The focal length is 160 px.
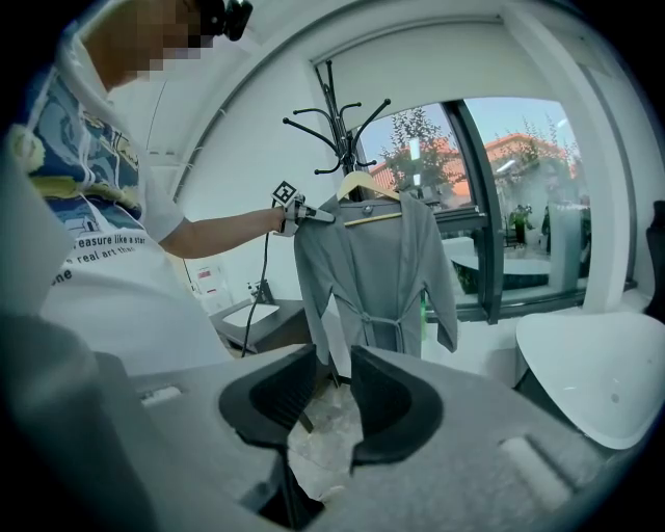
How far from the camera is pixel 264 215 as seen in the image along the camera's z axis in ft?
1.374

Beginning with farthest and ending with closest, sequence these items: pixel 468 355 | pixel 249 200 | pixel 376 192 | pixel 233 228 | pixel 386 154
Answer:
pixel 249 200, pixel 386 154, pixel 468 355, pixel 376 192, pixel 233 228

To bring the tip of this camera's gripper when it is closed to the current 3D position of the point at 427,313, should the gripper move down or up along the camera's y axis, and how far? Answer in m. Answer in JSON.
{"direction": "down", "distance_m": 0.247}

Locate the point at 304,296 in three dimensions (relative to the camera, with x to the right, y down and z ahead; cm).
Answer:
(-9.2, 9.5, 48.8)

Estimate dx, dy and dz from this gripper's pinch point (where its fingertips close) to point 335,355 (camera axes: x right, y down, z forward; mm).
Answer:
(14, 586, 931)

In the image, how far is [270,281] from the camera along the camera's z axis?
1.162 meters

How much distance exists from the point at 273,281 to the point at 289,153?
0.881 metres

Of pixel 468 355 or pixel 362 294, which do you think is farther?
pixel 468 355

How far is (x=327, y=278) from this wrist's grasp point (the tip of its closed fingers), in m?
0.371

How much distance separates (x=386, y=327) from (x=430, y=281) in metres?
0.210

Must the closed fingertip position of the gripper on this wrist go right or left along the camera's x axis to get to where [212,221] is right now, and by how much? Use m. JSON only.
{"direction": "left", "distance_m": 0.321}

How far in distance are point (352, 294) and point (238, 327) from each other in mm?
714

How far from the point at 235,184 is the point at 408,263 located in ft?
4.691

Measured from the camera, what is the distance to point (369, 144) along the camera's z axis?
0.827m

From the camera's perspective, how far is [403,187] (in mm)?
837

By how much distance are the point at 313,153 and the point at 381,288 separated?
30.73 inches

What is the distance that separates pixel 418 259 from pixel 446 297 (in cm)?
16.6

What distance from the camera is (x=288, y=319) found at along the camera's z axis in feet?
2.617

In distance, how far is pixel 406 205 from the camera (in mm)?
418

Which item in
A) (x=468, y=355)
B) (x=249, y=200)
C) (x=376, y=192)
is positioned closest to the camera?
(x=376, y=192)

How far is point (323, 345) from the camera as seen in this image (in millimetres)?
520

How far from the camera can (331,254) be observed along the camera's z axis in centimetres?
47.0

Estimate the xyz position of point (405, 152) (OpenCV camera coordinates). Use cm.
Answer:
(42.4, -67.9, 76.2)

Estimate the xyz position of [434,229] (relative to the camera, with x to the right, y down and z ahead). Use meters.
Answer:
(0.302, -0.113, 0.418)

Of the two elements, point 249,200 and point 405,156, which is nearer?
point 405,156

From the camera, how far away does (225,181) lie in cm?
117.6

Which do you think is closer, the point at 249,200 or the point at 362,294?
the point at 362,294
